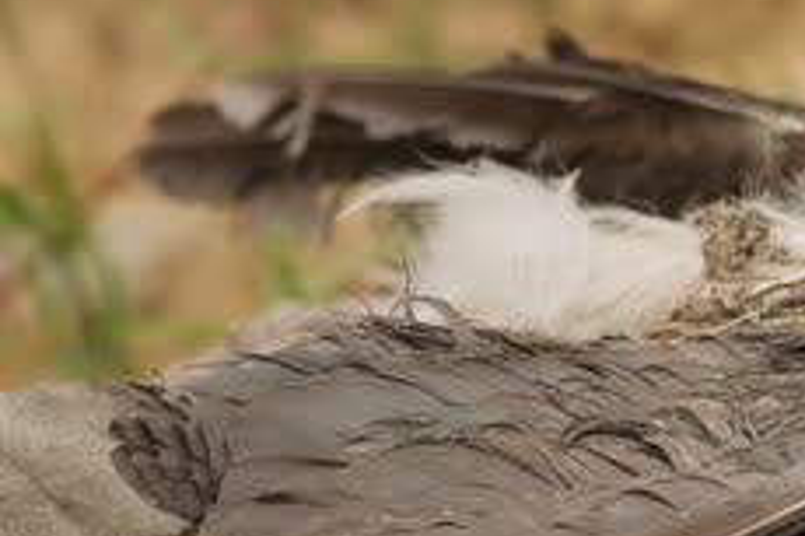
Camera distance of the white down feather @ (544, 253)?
About 54.0 cm

